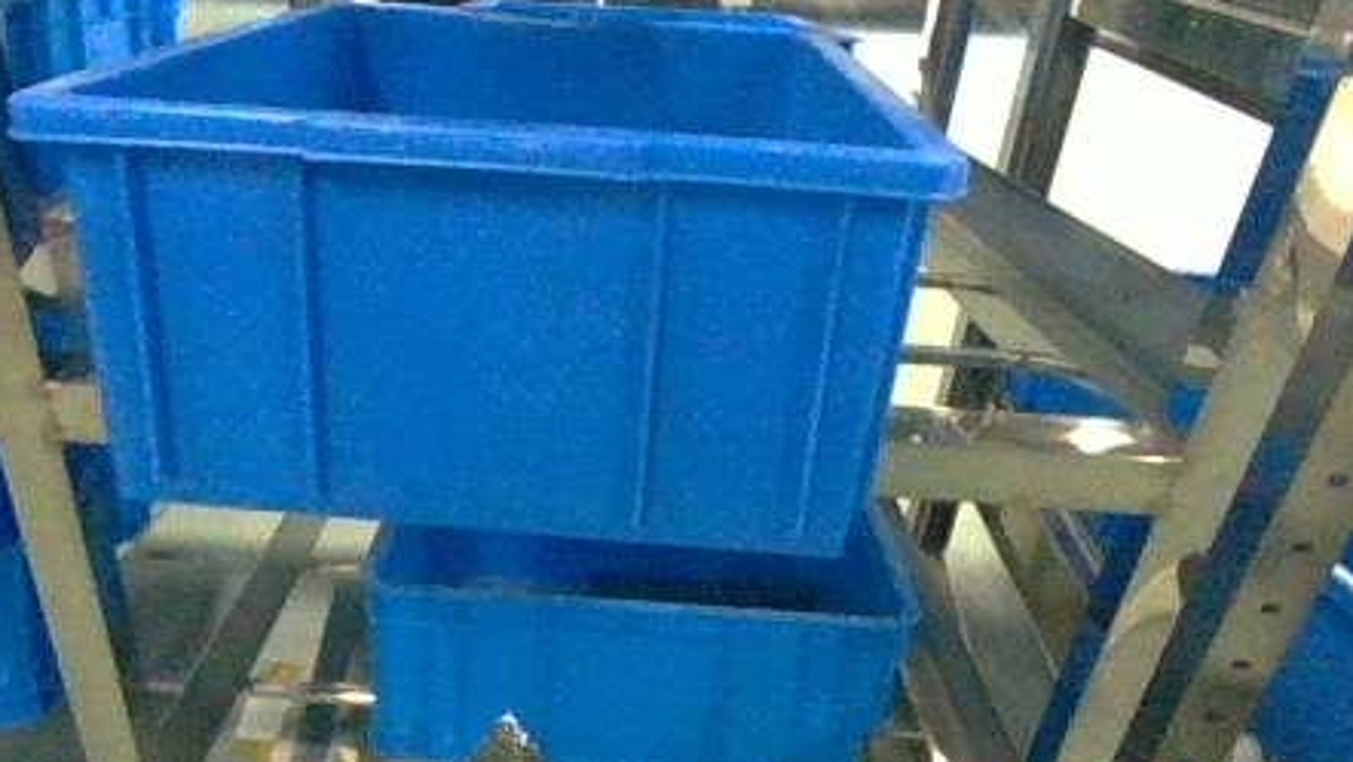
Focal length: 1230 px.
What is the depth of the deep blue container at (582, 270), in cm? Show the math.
Actual size ≈ 32.1 cm
Endpoints: (80, 233), (910, 295)
Size in pixels = √((910 - 80)² + (295 - 233)²) = 832 px
Distance from the camera = focal length × actual size / size in pixels = 1230 × 32.1 / 832 = 47.5 cm
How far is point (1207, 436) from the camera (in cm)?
66.0
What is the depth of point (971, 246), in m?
1.080
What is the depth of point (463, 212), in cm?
45.1
